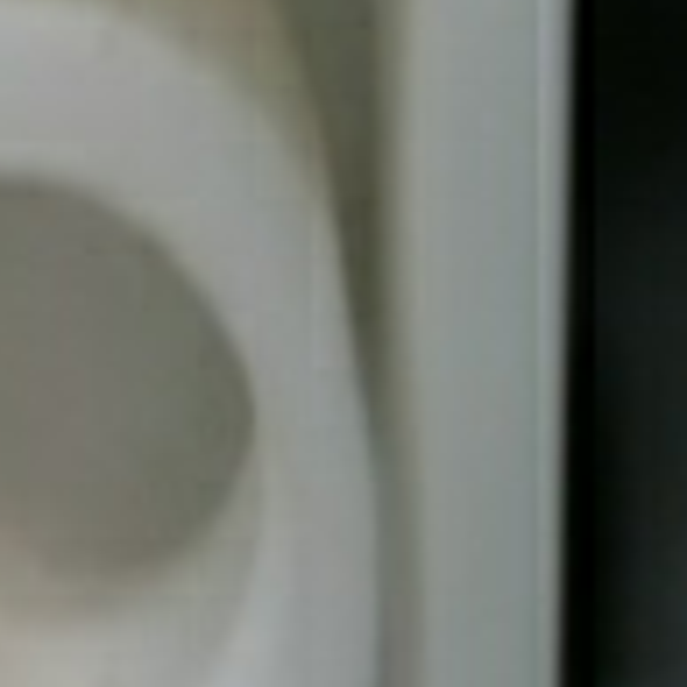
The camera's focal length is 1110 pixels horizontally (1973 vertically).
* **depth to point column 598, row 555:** 93mm.
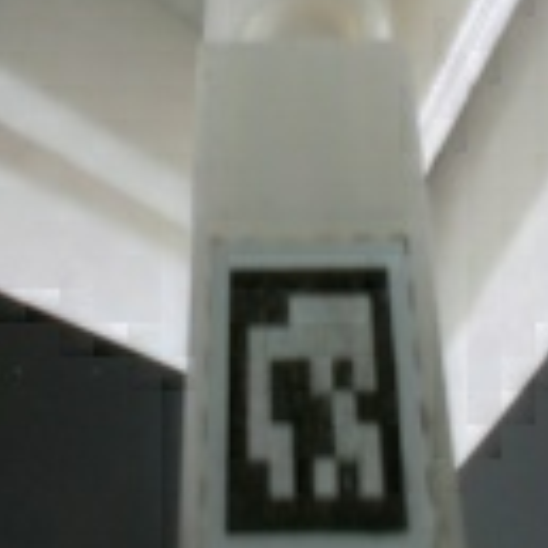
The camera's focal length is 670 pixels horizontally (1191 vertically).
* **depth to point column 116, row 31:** 132mm.
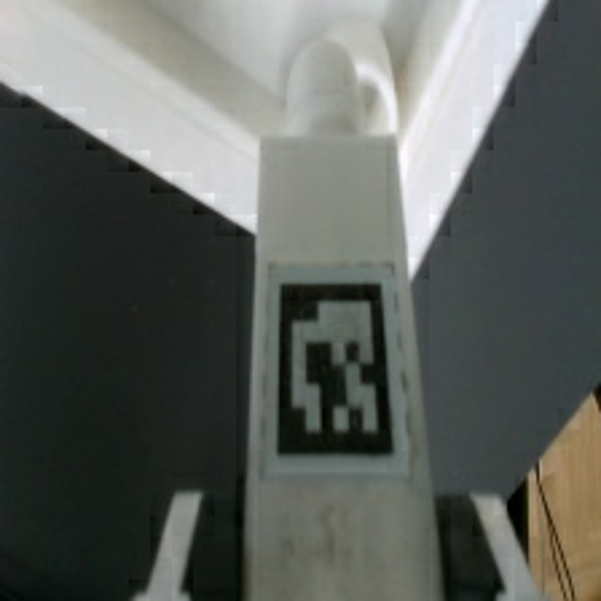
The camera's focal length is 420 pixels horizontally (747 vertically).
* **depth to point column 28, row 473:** 307mm.
